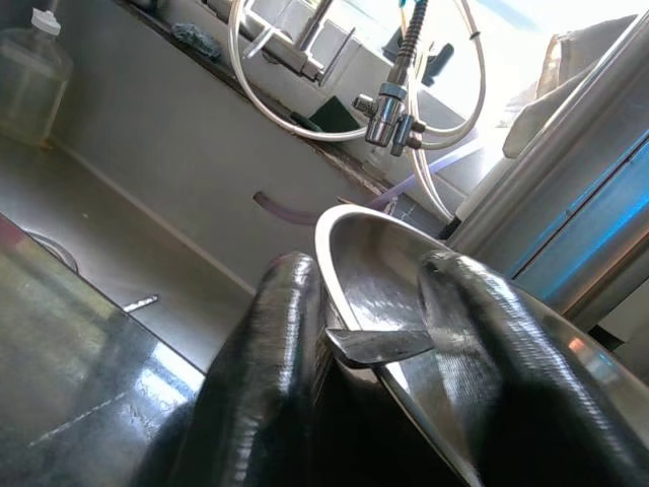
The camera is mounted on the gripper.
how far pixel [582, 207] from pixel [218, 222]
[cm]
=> Approximately 44 cm
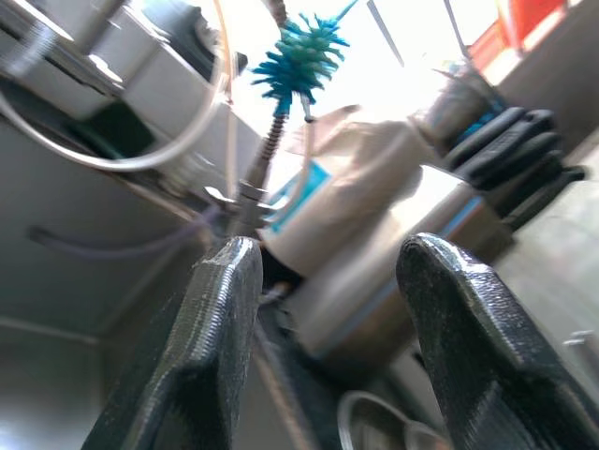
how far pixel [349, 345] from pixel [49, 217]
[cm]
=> Approximately 34 cm
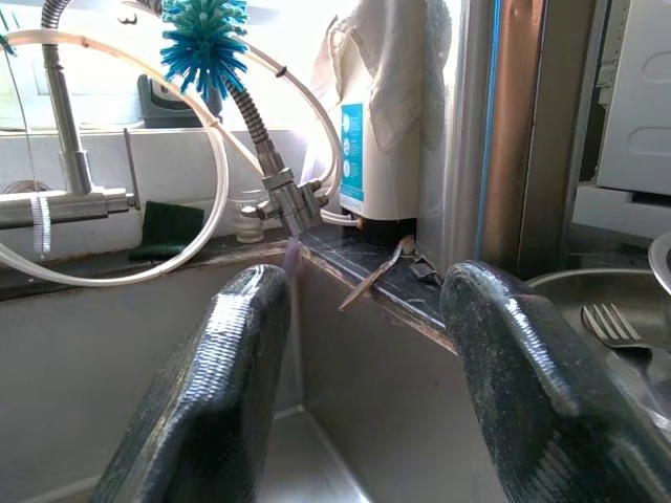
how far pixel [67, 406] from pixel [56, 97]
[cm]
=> Approximately 30 cm
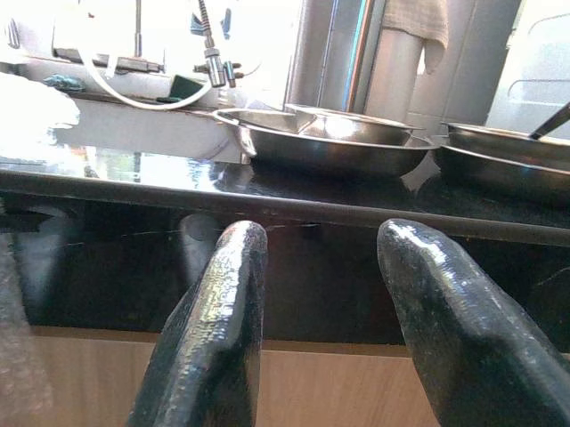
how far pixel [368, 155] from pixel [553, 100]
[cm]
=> Approximately 42 cm
